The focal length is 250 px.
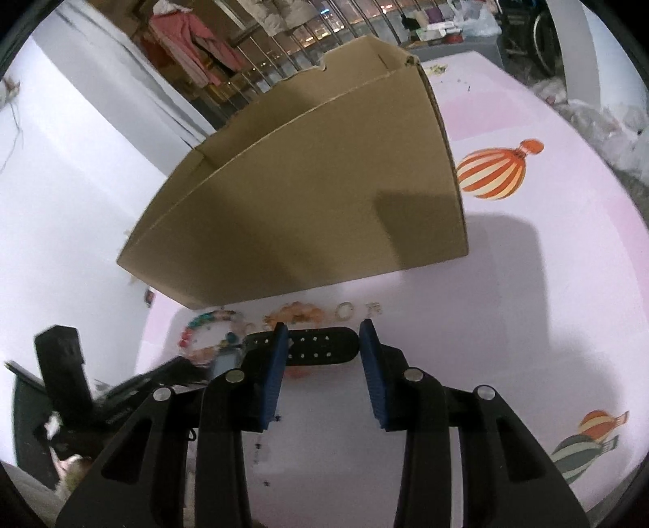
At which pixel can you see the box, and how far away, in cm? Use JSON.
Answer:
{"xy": [308, 203], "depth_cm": 12.1}

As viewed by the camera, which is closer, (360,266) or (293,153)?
(293,153)

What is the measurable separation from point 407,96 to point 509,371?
0.131m

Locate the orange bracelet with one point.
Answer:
(298, 313)

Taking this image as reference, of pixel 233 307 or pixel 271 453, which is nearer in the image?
pixel 271 453

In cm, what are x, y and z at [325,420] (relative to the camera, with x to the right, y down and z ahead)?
(0.3, 9.1, 13.1)

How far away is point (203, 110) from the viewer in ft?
4.555

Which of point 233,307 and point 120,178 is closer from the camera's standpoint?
point 233,307

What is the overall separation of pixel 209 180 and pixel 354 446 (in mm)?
162

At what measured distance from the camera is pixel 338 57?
0.206 metres

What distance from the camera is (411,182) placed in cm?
10.3

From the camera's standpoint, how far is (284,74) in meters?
1.756

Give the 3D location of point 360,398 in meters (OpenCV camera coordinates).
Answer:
(0.022, 0.074, 0.129)

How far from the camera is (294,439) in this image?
0.133 m

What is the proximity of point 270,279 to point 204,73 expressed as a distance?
1.871m

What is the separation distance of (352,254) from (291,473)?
0.149 meters

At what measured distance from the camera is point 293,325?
0.181 meters

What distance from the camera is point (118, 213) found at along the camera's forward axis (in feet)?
4.091

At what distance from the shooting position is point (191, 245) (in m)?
0.163
